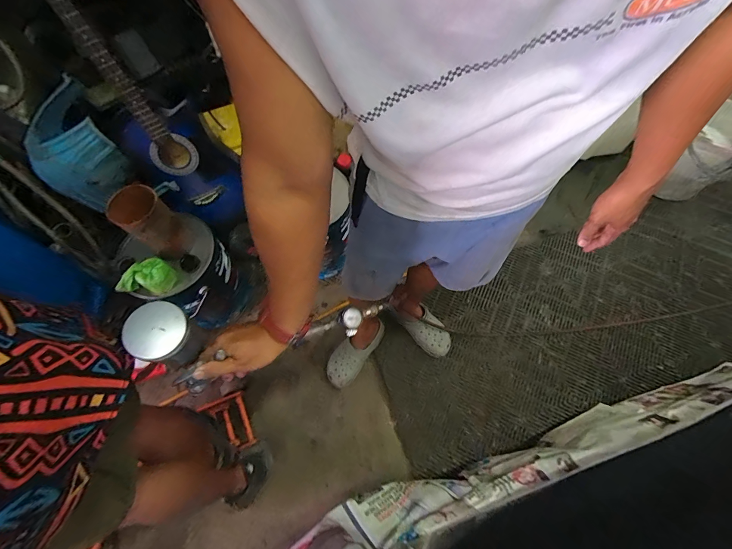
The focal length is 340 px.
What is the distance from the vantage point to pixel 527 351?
4.226 ft

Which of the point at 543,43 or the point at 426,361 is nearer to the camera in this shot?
the point at 543,43

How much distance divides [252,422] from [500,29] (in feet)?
4.081

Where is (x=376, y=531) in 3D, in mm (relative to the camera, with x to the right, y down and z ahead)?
(23, 588, 784)

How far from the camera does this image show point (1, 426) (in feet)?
1.039

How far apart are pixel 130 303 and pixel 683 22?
63.34 inches

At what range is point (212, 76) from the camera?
3.715 feet

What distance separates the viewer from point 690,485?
2.109 feet

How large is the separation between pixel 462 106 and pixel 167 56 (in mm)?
1205

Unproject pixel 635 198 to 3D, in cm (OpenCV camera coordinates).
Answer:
(39.7, -11.2, 50.5)

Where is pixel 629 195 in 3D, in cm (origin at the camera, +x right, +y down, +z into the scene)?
(39.0, -11.8, 50.8)

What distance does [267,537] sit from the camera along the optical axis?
1.069 meters

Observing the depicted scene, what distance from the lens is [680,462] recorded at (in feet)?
2.255

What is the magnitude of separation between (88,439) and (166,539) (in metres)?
1.072

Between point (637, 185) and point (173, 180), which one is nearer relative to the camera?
point (637, 185)

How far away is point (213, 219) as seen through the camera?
47.84 inches

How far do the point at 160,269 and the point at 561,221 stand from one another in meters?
1.480

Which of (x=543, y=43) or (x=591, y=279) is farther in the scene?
(x=591, y=279)

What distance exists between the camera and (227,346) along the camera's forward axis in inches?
19.66

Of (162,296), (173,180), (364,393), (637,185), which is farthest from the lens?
(364,393)

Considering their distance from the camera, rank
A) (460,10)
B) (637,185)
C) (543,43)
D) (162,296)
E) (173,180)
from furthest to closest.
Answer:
(173,180)
(162,296)
(637,185)
(543,43)
(460,10)

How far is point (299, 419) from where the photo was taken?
1.214m

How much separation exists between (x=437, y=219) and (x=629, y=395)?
110.7cm
